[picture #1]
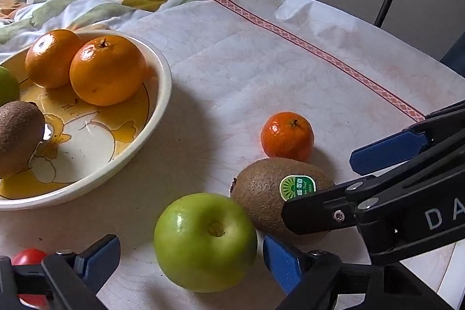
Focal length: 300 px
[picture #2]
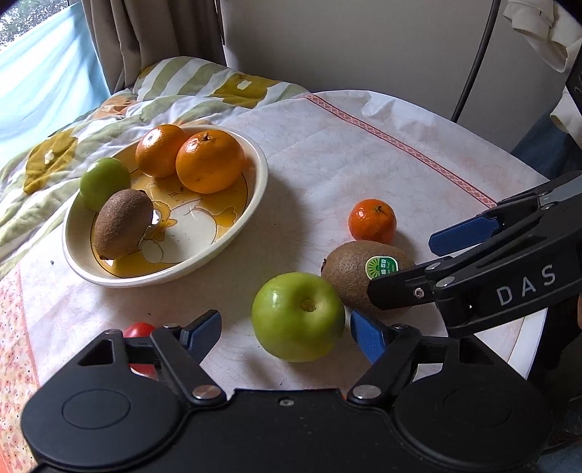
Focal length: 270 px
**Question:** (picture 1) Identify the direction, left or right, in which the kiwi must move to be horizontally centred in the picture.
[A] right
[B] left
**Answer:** [A] right

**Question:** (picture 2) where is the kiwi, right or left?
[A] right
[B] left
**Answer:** [B] left

